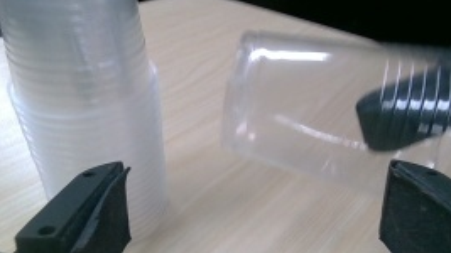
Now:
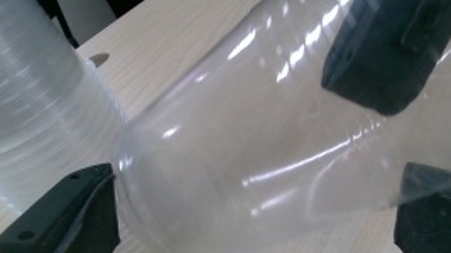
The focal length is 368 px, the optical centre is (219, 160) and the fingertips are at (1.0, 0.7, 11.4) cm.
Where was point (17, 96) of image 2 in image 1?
[93, 80]
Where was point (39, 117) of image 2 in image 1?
[101, 102]
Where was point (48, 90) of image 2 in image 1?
[118, 83]
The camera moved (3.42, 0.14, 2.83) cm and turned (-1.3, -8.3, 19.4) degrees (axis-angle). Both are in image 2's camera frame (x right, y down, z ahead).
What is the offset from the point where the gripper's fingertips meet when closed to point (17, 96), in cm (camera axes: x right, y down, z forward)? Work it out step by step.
Match in image 1: (93, 80)
Lens distortion: small
Corrected for the turn = (93, 80) rotated by (1.3, 8.3, -19.4) degrees = (129, 111)
Disparity in x = 129 - 17 = 112 px
Pixels from centre = 129 - 219 = -90 px
Depth = (focal length * move right - pixels from centre * move ahead) / disparity = (368 * 3.42 - (-90) * 2.83) / 112 = (1258.56 - (-254.7)) / 112 = 1513.26 / 112 = 13.5 cm
Right of the camera = (x - centre x) * depth / focal length = (17 - 219) * 13.5 / 368 = -7.4 cm
Down from the camera = (y - centre y) * depth / focal length = (96 - 160) * 13.5 / 368 = -2.3 cm
From the fingertips = (right, down, depth) - fingertips = (-7.4, -2.3, 13.5) - (1.0, 0.7, 11.4) = (-8.4, -3.0, 2.1) cm
Between the fingers? no
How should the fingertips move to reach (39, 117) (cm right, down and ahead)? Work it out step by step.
Match in image 1: (101, 102)
Lens distortion: small
Corrected for the turn = (101, 102) rotated by (1.3, 8.3, -19.4) degrees = (143, 128)
Disparity in x = 143 - 39 = 104 px
Pixels from centre = 143 - 219 = -76 px
Depth = (focal length * move right - pixels from centre * move ahead) / disparity = (368 * 3.42 - (-76) * 2.83) / 104 = (1258.56 - (-215.08)) / 104 = 1473.64 / 104 = 14.2 cm
Right of the camera = (x - centre x) * depth / focal length = (39 - 219) * 14.2 / 368 = -6.9 cm
Down from the camera = (y - centre y) * depth / focal length = (117 - 160) * 14.2 / 368 = -1.7 cm
From the fingertips = (right, down, depth) - fingertips = (-6.9, -1.7, 14.2) - (1.0, 0.7, 11.4) = (-7.9, -2.4, 2.8) cm
Between the fingers? no
